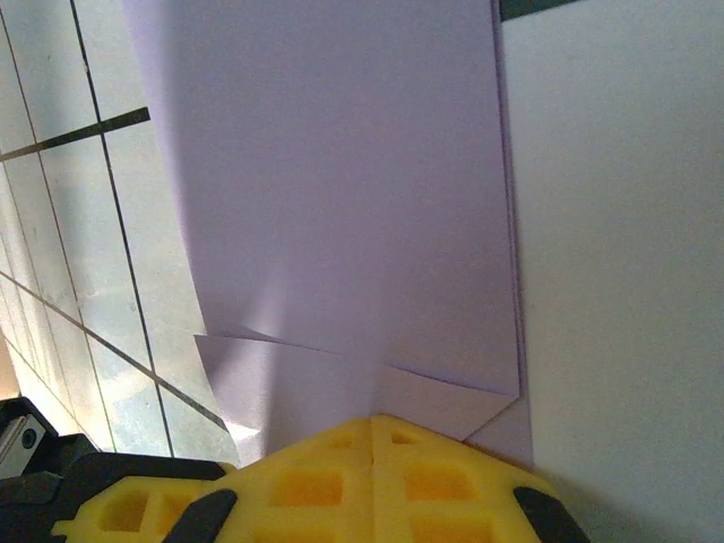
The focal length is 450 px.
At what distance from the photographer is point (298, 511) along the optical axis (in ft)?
0.19

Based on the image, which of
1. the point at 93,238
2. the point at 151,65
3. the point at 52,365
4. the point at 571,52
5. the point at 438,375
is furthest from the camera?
the point at 52,365

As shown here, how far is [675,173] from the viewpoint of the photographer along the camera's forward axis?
0.158 ft

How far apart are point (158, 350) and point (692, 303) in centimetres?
17.3

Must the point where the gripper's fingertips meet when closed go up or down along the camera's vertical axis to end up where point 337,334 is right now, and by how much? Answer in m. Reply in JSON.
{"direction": "up", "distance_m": 0.022}

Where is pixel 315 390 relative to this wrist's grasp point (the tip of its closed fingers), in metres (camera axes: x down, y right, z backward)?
(-0.007, -0.013, -0.013)

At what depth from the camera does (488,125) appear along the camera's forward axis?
6.1 centimetres

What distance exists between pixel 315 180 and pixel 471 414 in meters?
0.05

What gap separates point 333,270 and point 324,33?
1.71 inches

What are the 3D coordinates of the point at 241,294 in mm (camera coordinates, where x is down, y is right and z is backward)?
(5, -32, -118)

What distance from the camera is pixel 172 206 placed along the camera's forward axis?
136 millimetres

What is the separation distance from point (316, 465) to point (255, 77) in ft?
0.25

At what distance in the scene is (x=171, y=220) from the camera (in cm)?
13.9

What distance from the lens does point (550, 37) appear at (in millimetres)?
53

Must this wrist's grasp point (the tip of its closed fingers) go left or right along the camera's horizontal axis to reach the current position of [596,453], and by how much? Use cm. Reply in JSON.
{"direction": "right", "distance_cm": 3.1}

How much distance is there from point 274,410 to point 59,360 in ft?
0.97

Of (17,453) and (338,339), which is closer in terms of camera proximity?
(338,339)

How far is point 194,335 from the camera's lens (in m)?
0.14

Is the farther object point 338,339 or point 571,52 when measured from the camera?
point 338,339

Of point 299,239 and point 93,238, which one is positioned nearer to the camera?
point 299,239

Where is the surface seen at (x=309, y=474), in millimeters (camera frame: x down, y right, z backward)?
(32, -8, -71)

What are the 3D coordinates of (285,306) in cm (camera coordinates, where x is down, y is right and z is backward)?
(0.7, -1.8, -10.6)

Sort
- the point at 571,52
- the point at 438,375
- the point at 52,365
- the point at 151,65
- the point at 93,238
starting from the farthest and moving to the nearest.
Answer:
the point at 52,365 → the point at 93,238 → the point at 151,65 → the point at 438,375 → the point at 571,52

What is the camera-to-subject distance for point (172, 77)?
11.6cm

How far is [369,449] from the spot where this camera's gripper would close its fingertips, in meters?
0.02

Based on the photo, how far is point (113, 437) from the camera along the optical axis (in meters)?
0.27

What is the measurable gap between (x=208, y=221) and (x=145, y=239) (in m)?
0.05
